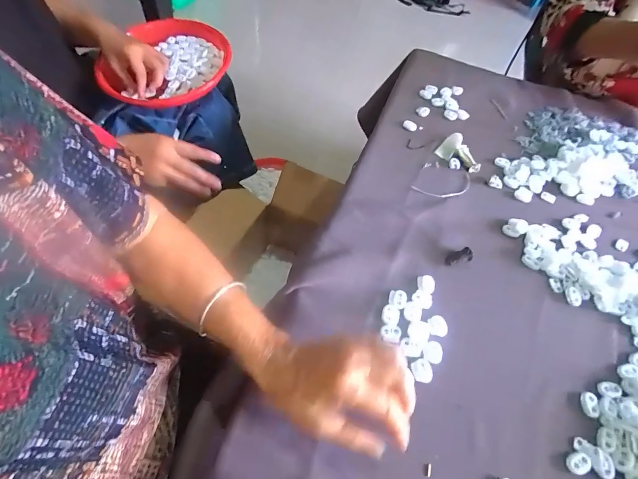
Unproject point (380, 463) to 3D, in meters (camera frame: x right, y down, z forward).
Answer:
(0.055, 0.200, 0.311)

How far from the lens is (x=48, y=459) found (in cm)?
20.5

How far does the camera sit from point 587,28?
0.550 m

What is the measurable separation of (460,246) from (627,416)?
0.226 m

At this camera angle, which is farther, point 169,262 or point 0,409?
point 169,262

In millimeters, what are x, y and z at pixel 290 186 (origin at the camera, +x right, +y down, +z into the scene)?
(-70, -128, 846)

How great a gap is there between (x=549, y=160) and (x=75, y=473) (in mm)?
653

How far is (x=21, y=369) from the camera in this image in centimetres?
17.8

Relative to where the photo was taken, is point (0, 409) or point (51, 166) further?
point (51, 166)

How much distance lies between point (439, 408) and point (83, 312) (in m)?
0.312

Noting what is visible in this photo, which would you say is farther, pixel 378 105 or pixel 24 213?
pixel 378 105

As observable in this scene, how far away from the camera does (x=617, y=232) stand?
46.9cm

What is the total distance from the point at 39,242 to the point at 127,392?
0.118 metres

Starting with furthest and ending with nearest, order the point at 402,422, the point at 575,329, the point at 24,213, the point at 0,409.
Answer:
the point at 575,329
the point at 402,422
the point at 24,213
the point at 0,409

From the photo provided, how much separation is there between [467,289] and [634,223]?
282mm

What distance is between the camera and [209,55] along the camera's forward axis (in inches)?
28.07

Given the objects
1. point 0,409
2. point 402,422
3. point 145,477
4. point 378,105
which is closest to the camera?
point 0,409

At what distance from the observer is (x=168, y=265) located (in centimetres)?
32.9

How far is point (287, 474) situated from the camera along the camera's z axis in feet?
0.971

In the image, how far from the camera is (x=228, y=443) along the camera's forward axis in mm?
309

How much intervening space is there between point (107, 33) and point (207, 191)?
35.2cm

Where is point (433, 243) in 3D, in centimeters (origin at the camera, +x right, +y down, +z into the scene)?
(14.6, 0.5, 44.2)

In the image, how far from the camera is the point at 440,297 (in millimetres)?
398
